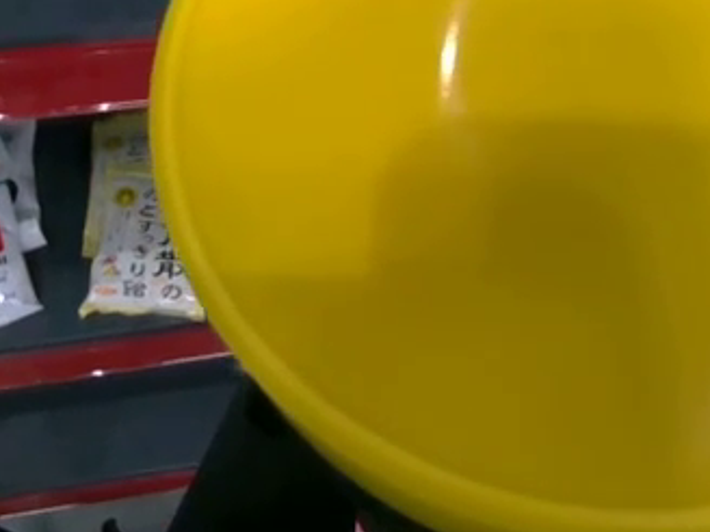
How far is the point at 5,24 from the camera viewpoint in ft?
1.324

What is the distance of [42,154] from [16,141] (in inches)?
1.54

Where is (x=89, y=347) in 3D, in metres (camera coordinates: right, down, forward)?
(-0.282, 0.087, 0.775)

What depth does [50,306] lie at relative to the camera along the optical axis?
2.582ft

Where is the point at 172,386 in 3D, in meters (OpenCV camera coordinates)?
(-0.290, 0.193, 1.155)

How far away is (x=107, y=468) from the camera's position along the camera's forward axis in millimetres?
1119

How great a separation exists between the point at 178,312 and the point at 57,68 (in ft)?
1.318

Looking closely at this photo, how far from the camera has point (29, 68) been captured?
0.402 meters

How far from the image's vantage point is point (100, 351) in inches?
30.70

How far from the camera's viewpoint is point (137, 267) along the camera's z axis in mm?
781

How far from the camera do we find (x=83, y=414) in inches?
45.11

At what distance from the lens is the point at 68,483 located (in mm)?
1115

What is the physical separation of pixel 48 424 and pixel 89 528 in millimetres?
183

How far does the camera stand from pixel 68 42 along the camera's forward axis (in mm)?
399

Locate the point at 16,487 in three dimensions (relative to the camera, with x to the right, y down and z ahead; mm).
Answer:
(-512, 337, 1114)
